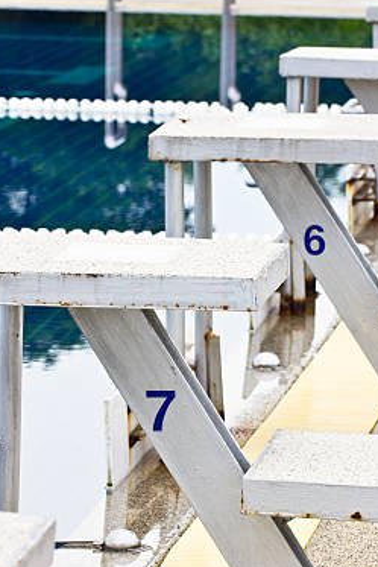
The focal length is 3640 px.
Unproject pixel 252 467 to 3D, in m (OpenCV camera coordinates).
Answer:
(0.09, 0.26, 5.19)

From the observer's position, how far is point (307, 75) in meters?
8.27

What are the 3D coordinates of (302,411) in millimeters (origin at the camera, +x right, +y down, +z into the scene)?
(264, 296, 8452)

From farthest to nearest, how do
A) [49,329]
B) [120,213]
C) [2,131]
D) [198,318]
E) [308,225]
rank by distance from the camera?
[2,131]
[120,213]
[49,329]
[198,318]
[308,225]

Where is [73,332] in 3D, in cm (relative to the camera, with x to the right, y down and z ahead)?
(-34, 14, 1067)

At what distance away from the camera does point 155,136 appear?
20.8 feet

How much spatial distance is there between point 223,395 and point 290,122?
2.18 m

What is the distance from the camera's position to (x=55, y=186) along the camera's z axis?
49.7 ft

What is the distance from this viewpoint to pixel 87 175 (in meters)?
15.6

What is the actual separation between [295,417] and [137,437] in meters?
0.63

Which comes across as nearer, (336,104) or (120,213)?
(120,213)

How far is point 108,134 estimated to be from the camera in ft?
58.0

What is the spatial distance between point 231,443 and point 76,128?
1277 centimetres

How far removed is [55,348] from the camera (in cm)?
1031

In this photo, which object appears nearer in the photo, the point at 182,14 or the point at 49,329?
the point at 49,329

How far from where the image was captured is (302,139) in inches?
242

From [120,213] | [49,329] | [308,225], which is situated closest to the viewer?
[308,225]

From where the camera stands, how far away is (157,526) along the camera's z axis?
22.9ft

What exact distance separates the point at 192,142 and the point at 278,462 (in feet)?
3.70

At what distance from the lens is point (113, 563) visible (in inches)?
260

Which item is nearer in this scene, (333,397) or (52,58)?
(333,397)

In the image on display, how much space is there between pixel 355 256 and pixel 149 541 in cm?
70

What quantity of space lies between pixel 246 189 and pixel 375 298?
8556 millimetres
